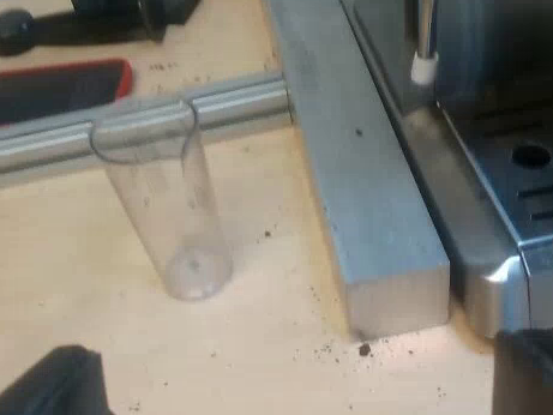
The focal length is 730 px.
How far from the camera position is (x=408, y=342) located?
14.54 inches

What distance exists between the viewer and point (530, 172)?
36.5 cm

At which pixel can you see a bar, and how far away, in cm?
(348, 146), 40.8 cm

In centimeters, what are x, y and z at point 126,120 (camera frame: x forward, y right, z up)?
(36.3, -7.5, 4.3)

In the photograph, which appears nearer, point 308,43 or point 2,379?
point 2,379

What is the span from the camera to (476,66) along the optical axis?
40.5 centimetres

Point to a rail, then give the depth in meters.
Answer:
(24,146), 0.490 meters

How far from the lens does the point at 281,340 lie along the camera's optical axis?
38.1 centimetres

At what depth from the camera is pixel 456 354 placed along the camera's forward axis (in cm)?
36.1

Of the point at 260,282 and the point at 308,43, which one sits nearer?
the point at 260,282

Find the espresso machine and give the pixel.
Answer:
(552, 193)

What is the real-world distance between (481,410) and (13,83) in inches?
16.65

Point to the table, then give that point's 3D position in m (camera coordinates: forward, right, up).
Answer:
[240,396], at (0.360, -0.018, -0.094)

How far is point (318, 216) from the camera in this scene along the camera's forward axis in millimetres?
420

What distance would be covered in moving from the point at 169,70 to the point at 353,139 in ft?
0.701

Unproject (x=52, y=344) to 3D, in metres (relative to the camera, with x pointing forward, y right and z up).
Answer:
(0.400, -0.123, -0.076)

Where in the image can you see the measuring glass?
[168, 211]

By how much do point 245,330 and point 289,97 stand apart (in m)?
0.160

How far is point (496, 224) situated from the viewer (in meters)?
0.346

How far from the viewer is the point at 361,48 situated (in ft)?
1.585

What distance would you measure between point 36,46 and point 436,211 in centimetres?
40.3

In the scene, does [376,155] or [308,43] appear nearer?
[376,155]
